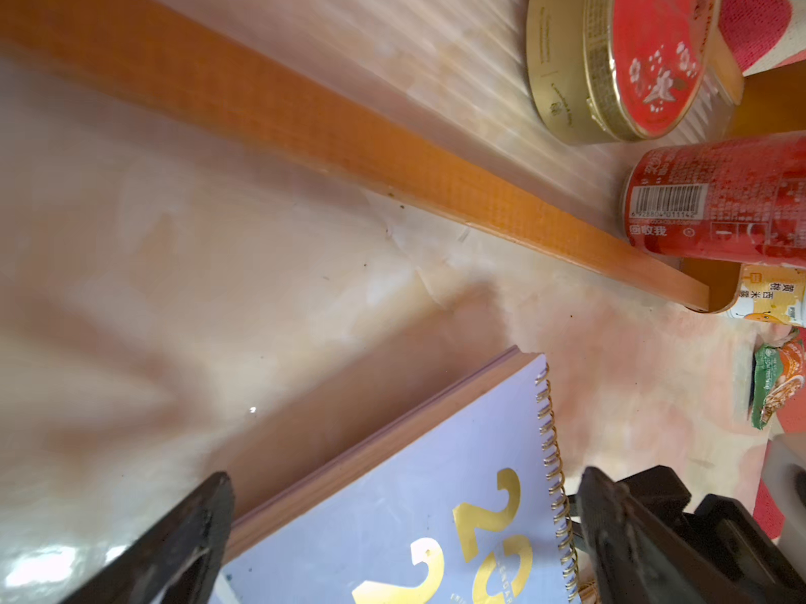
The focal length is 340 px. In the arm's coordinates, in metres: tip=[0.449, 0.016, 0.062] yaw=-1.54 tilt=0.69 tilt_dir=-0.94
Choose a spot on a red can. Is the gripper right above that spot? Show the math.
Red can: pixel (788, 197)
Going straight down, the gripper lands at: (335, 420)
Offset right in the image ≈ 0.194 m
Offset up in the image ≈ 0.083 m
Image right, in the arm's axes = (cos(yaw), sin(yaw)) = (cos(-1.54), sin(-1.54)) = (0.031, -1.000)
Image up, in the arm's axes = (-sin(yaw), cos(yaw)) = (1.000, 0.031)
Move = offset right × image right + offset up × image up = 0.194 × (0.031, -1.000) + 0.083 × (1.000, 0.031) = (0.089, -0.191) m
Target = tip + move = (0.449, 0.016) + (0.089, -0.191) = (0.538, -0.175) m
Length of the move = √(0.089² + (-0.191)²) = 0.211 m
Lined up (within 0.02 m)? 0.211 ≥ 0.02, so no
